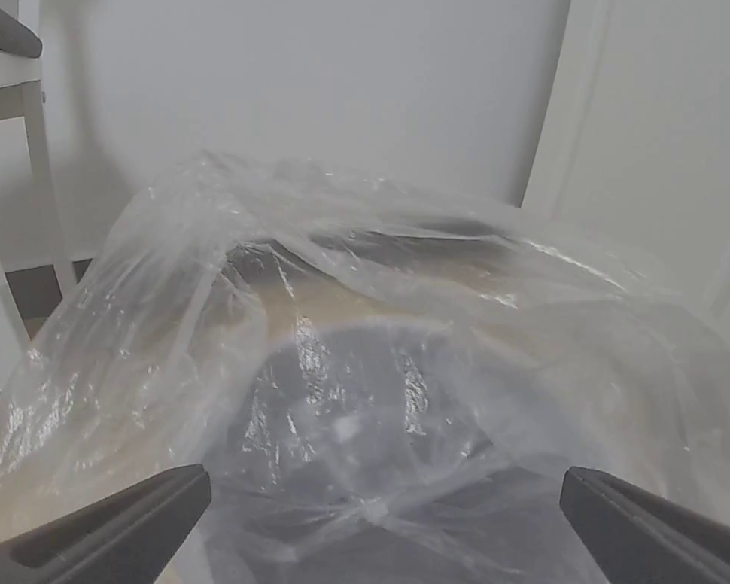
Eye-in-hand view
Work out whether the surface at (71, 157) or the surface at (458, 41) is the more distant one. surface at (458, 41)
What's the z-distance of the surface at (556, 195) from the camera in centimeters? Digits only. 54.4
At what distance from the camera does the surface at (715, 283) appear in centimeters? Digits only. 34.6
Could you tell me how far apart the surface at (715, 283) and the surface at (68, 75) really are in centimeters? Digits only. 85.6
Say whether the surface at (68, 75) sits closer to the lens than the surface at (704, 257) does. No
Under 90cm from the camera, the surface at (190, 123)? Yes
